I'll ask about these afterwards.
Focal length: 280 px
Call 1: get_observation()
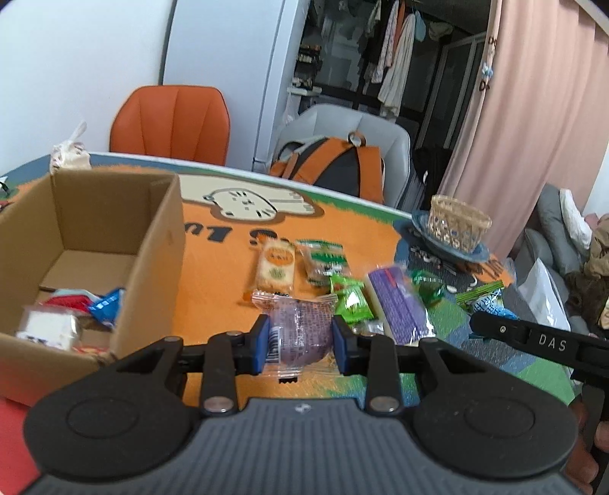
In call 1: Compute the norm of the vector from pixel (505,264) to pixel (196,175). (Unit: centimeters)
201.9cm
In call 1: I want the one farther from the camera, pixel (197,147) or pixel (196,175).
pixel (197,147)
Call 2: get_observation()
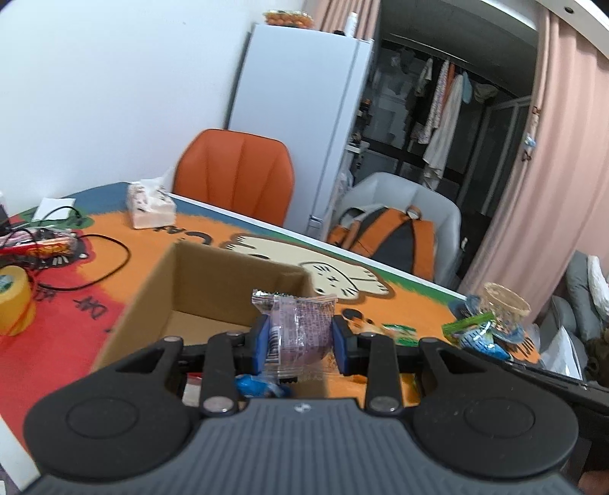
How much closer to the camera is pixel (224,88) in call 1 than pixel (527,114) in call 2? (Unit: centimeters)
61.8cm
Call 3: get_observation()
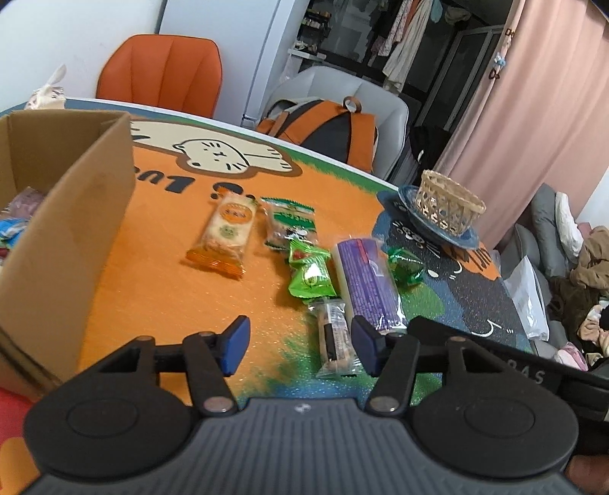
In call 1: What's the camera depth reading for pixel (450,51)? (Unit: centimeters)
220.6cm
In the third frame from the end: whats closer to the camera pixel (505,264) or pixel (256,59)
pixel (256,59)
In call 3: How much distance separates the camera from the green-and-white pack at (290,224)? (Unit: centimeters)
27.8cm
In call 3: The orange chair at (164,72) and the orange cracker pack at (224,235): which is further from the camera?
the orange chair
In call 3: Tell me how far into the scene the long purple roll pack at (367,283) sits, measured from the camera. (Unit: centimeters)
23.4cm
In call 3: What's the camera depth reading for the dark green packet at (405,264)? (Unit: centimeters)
27.6cm
